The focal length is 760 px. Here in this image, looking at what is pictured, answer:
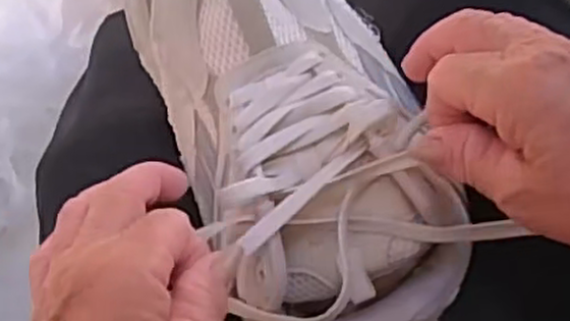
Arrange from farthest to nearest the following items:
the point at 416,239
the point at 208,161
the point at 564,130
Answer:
the point at 208,161 → the point at 416,239 → the point at 564,130

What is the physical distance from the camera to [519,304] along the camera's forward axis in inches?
14.71

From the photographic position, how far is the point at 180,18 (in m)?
0.37

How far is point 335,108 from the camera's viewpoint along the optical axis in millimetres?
341

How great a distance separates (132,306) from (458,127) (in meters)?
0.14

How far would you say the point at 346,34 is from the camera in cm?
38.0

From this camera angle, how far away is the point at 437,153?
0.990ft

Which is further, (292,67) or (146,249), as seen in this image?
(292,67)

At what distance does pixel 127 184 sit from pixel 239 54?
85 millimetres

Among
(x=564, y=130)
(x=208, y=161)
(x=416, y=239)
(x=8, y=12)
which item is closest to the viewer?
(x=564, y=130)

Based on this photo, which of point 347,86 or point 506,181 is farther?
point 347,86

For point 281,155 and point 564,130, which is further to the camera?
point 281,155

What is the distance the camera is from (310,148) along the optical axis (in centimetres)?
34.3

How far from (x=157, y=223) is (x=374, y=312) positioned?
117mm

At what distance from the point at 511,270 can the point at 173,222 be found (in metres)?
0.18

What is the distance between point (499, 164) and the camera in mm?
276

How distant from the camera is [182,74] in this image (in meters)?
0.38

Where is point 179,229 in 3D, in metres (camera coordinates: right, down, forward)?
(-0.042, 0.028, 0.303)

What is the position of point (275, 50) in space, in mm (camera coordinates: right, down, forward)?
(-5, -51, 354)

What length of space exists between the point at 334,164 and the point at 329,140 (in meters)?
0.01

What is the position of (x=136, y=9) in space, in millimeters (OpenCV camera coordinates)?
(-77, -78, 394)

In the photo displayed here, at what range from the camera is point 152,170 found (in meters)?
0.33

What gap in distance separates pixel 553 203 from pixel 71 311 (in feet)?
0.56
